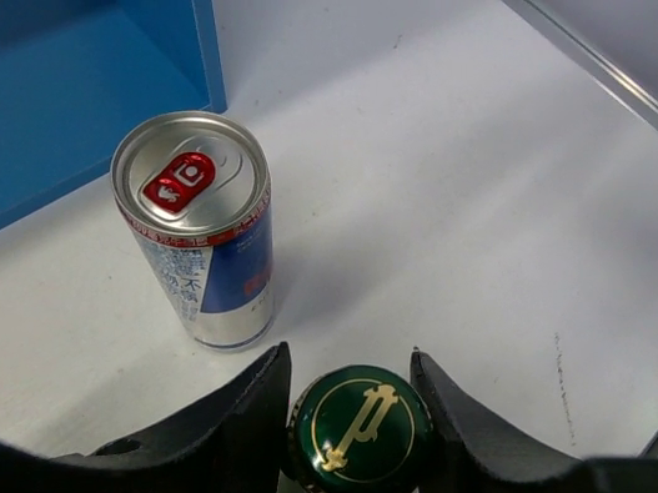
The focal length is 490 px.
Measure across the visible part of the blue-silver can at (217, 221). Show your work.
Real span: about 5.2 cm
Edge pixels: (148, 260), (270, 193)
Apparent span = sqrt((270 - 148)^2 + (260 - 193)^2) = 139 px
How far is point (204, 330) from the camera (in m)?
0.240
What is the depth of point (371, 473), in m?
0.094
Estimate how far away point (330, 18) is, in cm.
39.3
